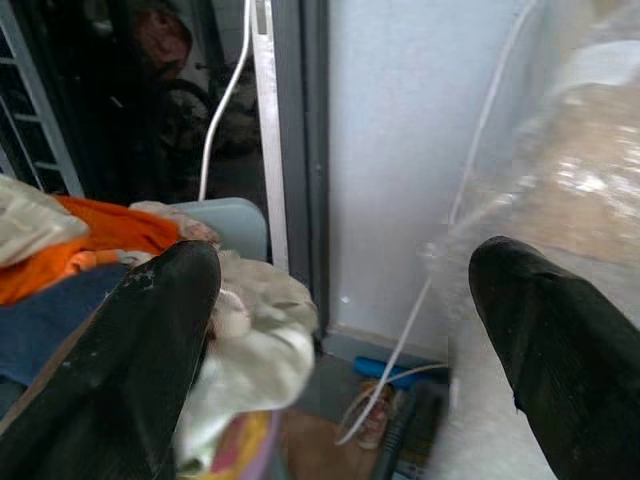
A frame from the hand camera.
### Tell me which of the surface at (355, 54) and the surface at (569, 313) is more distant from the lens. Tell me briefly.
That's the surface at (355, 54).

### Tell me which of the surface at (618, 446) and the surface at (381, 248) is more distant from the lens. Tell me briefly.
That's the surface at (381, 248).

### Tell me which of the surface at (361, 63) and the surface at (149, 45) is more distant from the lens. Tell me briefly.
That's the surface at (149, 45).

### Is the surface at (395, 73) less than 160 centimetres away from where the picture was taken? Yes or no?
yes

